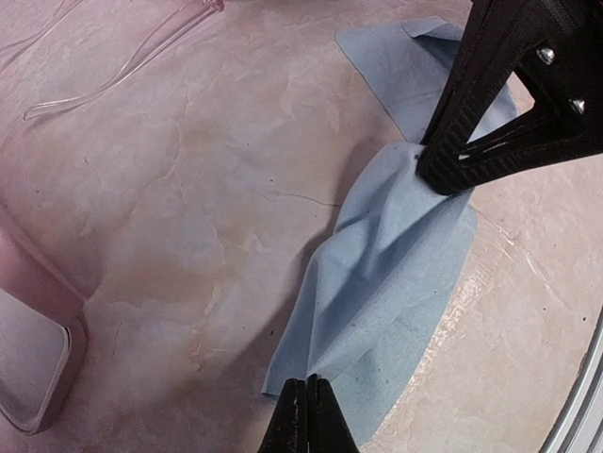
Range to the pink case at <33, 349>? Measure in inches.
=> Maybe 4.9 inches.
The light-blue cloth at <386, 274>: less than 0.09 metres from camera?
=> No
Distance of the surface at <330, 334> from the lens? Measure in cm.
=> 12.2 centimetres or so.
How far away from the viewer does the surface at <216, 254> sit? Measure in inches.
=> 5.8 inches, roughly.
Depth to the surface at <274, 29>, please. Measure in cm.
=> 19.6 centimetres, roughly.
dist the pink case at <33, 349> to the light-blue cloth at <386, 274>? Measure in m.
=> That's roughly 0.176 metres.
